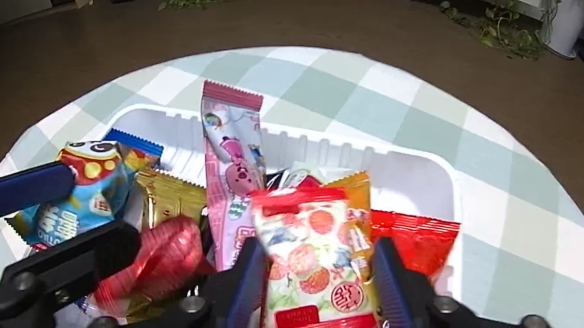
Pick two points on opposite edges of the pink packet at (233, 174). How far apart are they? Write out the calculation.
Physical span ≈ 2.9 cm
Opposite edges: (206, 176), (264, 173)
Span in the image = √((264 - 206)² + (176 - 173)²) = 58 px
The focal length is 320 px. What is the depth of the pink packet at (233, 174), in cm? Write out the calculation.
Depth = focal length × physical span / span in the image = 320 × 2.9 / 58 = 16.0 cm
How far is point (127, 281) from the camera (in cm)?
12.0
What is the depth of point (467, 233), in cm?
19.9
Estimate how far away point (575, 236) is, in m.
0.192
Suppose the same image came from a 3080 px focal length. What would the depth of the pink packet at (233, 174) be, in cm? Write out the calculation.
Depth = focal length × physical span / span in the image = 3080 × 2.9 / 58 = 154.0 cm
